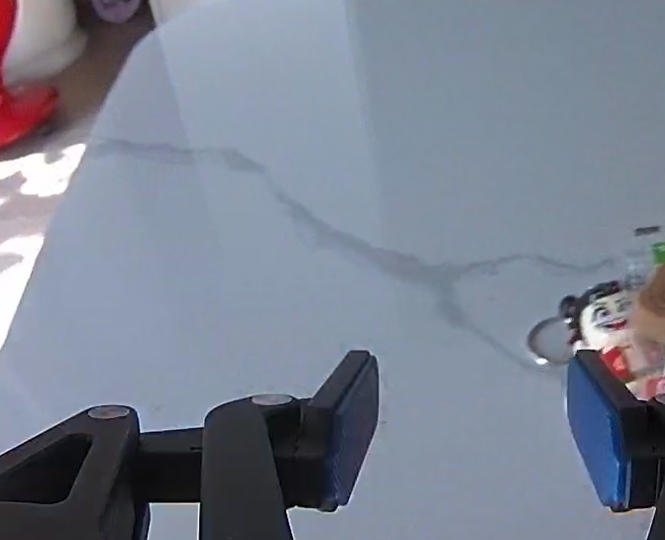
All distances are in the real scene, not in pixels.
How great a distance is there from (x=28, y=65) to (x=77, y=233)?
128.9 cm

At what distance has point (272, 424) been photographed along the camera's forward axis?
4.04 inches

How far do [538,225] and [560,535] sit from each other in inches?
6.12

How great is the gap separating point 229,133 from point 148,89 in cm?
10.3

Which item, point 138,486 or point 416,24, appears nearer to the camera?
point 138,486

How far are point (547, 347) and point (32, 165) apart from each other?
1.189 metres

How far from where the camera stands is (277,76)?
484 millimetres

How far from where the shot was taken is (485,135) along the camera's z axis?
0.394 meters

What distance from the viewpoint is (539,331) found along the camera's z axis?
0.286 meters

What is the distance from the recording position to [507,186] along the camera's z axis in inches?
14.02

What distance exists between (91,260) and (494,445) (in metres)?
0.226

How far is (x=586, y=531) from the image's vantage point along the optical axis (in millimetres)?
220

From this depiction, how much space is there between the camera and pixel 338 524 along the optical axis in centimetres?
24.2

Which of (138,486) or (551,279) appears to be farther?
(551,279)

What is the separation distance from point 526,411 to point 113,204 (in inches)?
10.07

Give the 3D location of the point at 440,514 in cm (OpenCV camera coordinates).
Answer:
(3.3, 8.2, 23.7)

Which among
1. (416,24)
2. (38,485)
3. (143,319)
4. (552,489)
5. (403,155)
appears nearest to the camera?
(38,485)

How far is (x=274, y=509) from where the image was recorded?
0.259 feet

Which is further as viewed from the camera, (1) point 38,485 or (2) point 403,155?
(2) point 403,155

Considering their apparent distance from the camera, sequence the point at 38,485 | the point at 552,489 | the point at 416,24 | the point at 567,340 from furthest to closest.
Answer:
the point at 416,24, the point at 567,340, the point at 552,489, the point at 38,485

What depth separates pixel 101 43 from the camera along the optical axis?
163.9cm

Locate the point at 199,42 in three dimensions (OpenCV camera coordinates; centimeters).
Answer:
(-10.6, -17.2, 55.2)

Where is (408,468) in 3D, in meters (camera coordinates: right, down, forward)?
(0.025, 0.069, 0.253)
